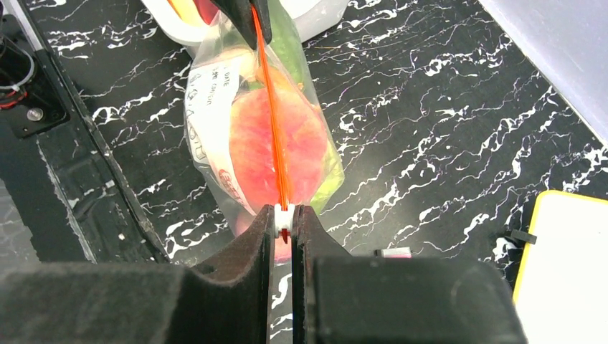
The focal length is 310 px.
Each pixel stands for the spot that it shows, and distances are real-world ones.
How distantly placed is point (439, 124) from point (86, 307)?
1.803 ft

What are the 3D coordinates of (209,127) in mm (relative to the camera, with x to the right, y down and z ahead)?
(-59, -29, 192)

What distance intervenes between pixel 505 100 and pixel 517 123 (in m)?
0.04

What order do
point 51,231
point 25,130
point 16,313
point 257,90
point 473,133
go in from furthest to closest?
1. point 473,133
2. point 25,130
3. point 51,231
4. point 257,90
5. point 16,313

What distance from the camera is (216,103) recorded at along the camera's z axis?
19.7cm

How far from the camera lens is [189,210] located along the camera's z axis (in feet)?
1.40

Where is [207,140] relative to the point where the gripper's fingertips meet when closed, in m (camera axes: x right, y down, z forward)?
(-0.051, -0.038, 0.040)

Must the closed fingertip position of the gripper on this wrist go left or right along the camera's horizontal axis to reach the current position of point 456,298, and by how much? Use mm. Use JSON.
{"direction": "right", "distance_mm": 23}

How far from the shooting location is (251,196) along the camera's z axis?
17.4 centimetres

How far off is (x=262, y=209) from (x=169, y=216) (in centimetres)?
33.0

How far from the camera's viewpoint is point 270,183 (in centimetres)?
17.3

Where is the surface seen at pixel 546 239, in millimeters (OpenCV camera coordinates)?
(346, 92, 439)

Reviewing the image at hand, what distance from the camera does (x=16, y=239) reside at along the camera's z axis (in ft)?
1.28

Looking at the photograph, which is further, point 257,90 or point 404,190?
point 404,190

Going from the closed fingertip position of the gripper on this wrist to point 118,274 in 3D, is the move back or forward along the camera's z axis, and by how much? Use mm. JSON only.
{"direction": "back", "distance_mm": 116}

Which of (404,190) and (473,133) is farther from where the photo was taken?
(473,133)

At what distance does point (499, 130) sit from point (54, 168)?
0.69m

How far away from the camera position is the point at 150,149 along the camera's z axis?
0.44 meters

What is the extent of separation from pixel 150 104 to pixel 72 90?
0.376ft

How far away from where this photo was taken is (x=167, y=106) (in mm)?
463

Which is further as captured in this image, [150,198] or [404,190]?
[404,190]

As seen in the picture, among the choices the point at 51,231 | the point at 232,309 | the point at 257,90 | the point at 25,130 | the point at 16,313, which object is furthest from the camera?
the point at 25,130

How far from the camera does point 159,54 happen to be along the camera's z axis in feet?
1.58

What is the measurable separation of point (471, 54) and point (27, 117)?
714mm

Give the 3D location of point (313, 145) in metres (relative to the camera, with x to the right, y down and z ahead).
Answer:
(0.006, -0.018, 0.190)

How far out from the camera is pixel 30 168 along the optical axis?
1.361 ft

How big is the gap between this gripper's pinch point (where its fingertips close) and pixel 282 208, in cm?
0.8
